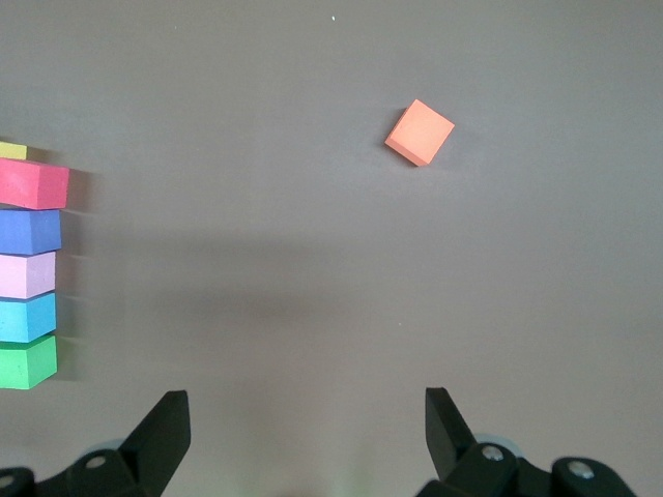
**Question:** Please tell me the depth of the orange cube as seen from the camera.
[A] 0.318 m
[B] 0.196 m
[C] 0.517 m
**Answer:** C

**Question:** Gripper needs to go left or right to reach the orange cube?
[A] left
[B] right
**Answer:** B

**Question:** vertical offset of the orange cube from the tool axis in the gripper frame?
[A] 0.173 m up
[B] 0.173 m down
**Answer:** A

